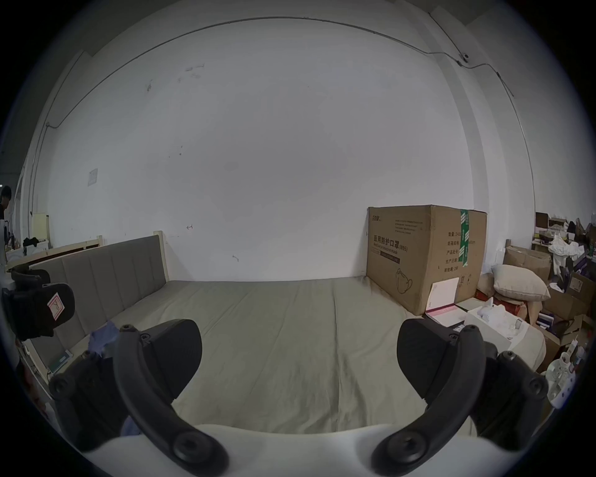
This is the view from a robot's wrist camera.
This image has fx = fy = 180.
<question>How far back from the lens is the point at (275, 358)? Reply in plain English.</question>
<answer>It's 47.0 cm away.</answer>
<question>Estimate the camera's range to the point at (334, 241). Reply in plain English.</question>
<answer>117.3 cm.</answer>
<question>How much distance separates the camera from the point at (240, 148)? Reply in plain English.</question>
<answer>Close to 104.2 cm.</answer>
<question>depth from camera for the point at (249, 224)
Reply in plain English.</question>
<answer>111.5 cm, roughly.</answer>
